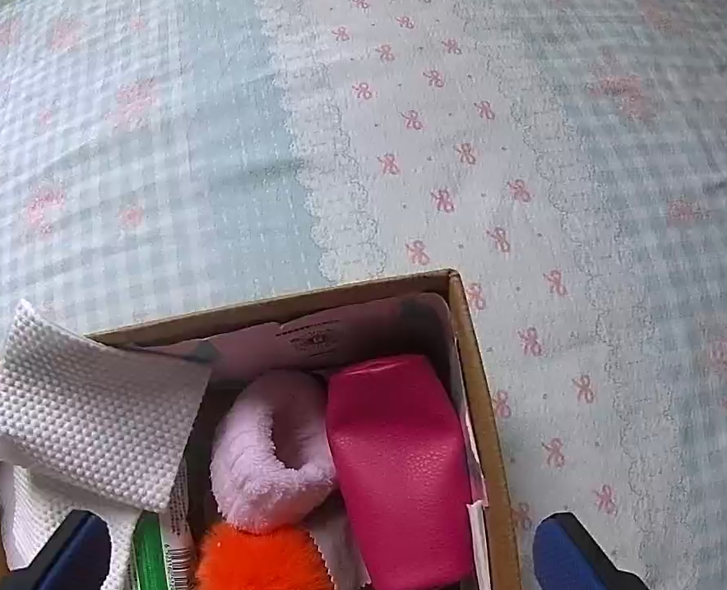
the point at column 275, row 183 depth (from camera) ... 12.1 inches
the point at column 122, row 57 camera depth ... 14.4 inches
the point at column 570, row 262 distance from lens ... 10.8 inches
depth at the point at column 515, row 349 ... 10.4 inches
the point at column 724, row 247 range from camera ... 10.4 inches
